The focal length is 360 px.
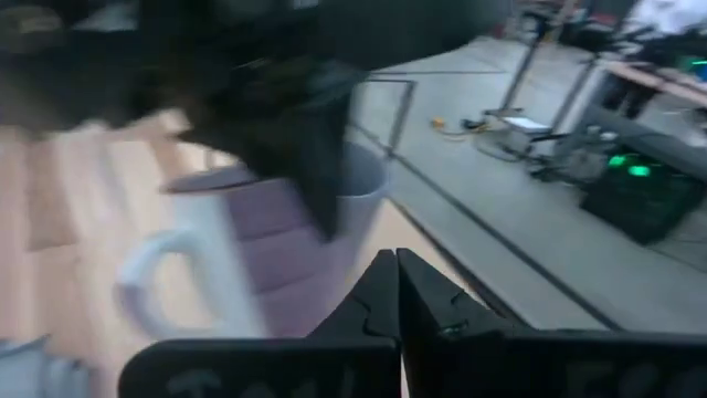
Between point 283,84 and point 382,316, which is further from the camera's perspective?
point 283,84

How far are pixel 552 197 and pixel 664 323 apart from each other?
0.997 metres

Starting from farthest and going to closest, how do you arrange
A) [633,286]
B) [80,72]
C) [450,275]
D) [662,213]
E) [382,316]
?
[662,213] > [633,286] > [450,275] > [80,72] > [382,316]

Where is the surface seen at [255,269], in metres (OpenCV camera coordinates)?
(-0.045, 0.031, 0.163)

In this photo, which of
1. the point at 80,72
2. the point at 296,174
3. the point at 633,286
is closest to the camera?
the point at 80,72

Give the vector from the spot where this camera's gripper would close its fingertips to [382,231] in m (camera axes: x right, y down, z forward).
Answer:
(0.019, 0.013, 0.263)

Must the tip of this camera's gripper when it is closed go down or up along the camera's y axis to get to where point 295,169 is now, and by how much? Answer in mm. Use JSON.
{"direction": "up", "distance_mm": 32}

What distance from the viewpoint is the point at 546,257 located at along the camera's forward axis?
6.240 feet

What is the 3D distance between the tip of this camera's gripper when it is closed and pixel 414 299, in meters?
0.032

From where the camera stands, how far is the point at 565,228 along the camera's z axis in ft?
7.093

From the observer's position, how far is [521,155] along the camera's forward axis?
113.28 inches

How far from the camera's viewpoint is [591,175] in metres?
2.646

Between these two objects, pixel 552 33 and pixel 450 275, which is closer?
pixel 450 275

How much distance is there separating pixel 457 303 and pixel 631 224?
273.8 cm

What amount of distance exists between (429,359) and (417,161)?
2.446 m

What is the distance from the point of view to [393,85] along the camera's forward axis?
3.663 metres

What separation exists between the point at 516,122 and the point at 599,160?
751 mm

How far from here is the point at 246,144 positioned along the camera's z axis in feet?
0.504

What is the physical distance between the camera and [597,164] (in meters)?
2.647

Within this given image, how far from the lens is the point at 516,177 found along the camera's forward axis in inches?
101.58

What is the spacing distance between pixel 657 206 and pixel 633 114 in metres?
0.759

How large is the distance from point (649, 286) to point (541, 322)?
0.825 m

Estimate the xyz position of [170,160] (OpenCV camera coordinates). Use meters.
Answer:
(-0.243, -0.053, 0.472)

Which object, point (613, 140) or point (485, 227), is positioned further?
point (613, 140)

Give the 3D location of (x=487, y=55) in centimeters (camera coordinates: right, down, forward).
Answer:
(190.9, -208.3, 511.9)

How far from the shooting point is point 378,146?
2.534 metres

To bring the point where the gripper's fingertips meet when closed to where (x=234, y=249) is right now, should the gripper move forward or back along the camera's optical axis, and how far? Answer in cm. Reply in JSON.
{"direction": "forward", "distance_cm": 4.8}
